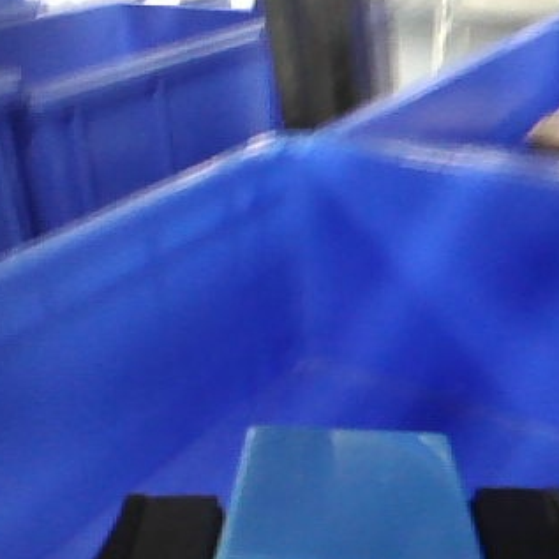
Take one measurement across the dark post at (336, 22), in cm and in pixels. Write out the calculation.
Actual size ≈ 11.0 cm
Endpoints: (267, 27), (385, 19)
Apparent size = sqrt((385 - 267)^2 + (27 - 19)^2) = 118 px
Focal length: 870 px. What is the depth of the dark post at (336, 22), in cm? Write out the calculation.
Depth = focal length * actual size / apparent size = 870 * 11.0 / 118 = 81.1 cm
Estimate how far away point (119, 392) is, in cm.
44.8
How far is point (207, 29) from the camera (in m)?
1.054
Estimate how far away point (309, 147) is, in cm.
54.4
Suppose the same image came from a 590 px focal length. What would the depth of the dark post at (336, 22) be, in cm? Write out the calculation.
Depth = focal length * actual size / apparent size = 590 * 11.0 / 118 = 55.0 cm
